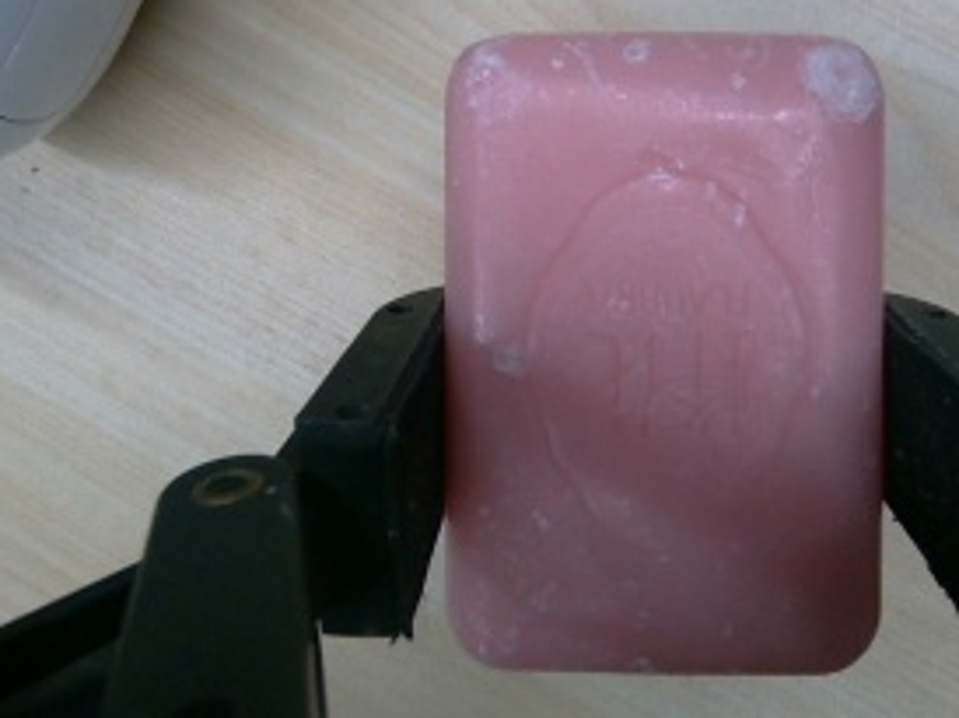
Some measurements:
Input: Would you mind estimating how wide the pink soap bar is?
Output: 0.049 m.
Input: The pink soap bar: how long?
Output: 0.071 m.
